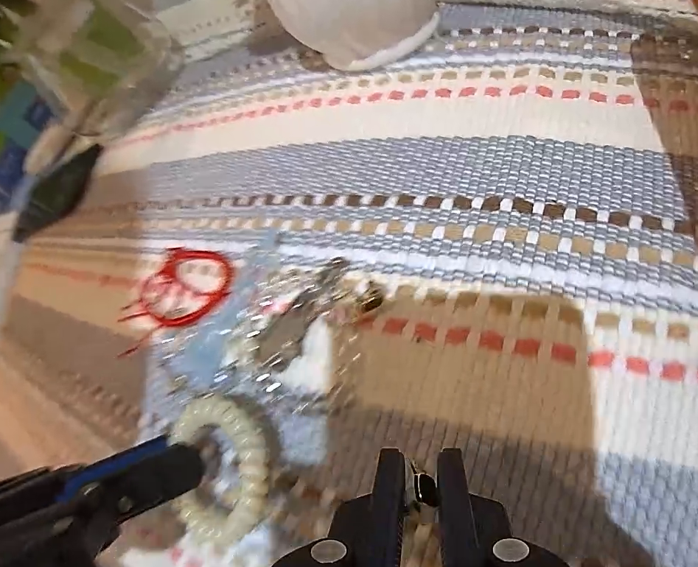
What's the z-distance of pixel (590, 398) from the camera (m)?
0.127 metres.
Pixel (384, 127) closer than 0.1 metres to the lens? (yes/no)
No.
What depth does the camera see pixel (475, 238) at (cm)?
16.9 centimetres.
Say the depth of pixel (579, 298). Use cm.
14.2 centimetres.
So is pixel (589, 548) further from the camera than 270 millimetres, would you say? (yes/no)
No.
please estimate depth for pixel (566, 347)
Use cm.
13.8 centimetres.
